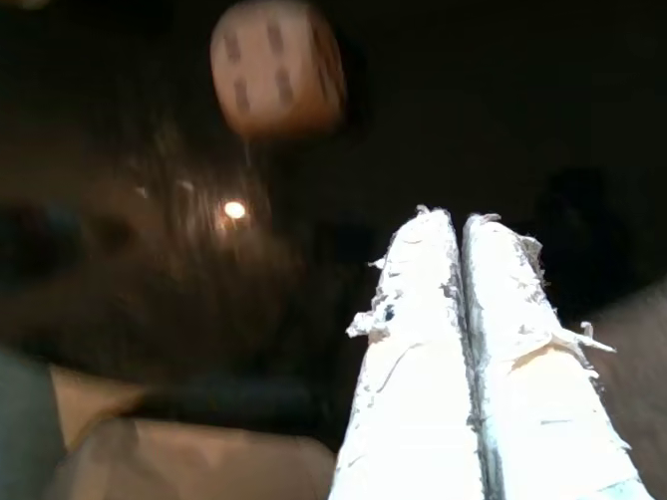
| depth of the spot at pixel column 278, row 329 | 372 millimetres |
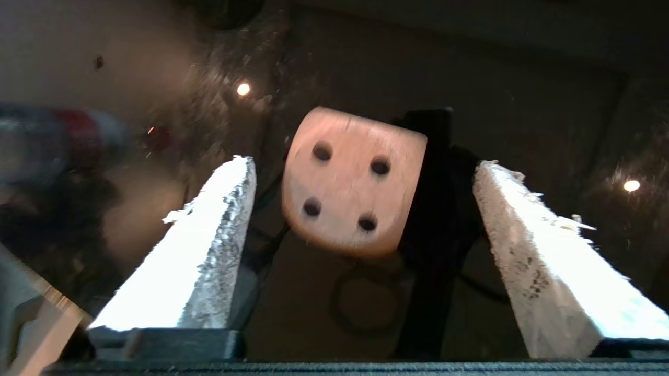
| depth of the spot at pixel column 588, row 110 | 155 millimetres |
